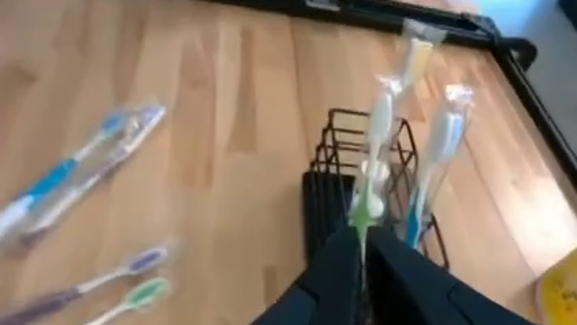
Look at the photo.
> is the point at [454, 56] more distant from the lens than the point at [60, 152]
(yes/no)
Yes
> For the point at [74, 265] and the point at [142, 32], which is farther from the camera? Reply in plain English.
The point at [142, 32].
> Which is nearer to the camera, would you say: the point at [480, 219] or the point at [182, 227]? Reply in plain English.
The point at [182, 227] is closest.
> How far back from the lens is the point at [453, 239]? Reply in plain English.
Somewhere near 0.443 m.
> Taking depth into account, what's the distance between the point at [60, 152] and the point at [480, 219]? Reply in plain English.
approx 0.420 m
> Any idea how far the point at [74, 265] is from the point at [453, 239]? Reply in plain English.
Roughly 0.342 m.
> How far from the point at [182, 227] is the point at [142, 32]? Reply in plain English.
Just about 0.282 m.
